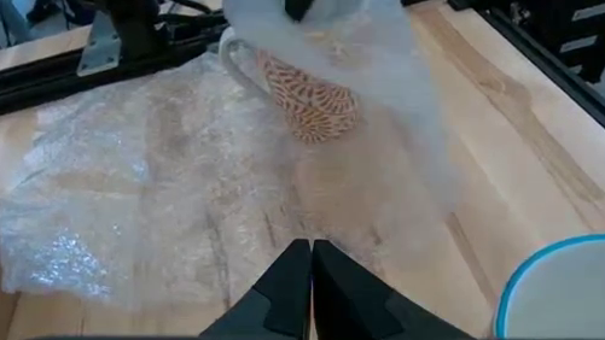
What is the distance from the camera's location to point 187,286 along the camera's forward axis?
0.266 meters

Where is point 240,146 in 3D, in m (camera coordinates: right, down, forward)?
(-0.057, -0.021, 0.356)

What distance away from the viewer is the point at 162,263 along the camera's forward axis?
28.1cm

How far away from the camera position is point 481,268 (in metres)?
0.249

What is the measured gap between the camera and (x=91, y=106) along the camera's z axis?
0.419 m

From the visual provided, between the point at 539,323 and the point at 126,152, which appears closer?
the point at 539,323

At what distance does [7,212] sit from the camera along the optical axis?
0.303 meters

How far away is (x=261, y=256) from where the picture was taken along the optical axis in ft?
0.908

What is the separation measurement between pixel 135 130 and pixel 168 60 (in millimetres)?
103

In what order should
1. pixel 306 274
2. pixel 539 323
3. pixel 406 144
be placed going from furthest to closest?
pixel 406 144, pixel 539 323, pixel 306 274

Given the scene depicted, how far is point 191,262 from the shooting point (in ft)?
0.917

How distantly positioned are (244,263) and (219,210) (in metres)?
0.056

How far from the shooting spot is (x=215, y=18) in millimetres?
469

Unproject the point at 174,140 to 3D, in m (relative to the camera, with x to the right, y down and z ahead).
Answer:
(-0.124, -0.029, 0.374)

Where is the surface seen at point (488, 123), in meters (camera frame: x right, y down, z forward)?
(0.150, -0.037, 0.329)

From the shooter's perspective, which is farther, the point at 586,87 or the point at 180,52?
the point at 180,52

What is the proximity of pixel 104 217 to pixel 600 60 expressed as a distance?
2.118 feet

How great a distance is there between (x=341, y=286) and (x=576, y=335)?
108 millimetres

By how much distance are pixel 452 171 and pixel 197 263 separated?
0.664 ft

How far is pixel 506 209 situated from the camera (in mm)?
275

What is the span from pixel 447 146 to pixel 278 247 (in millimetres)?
158

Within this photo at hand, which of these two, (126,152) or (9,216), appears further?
(126,152)

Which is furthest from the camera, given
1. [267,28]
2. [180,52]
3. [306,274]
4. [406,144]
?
[180,52]
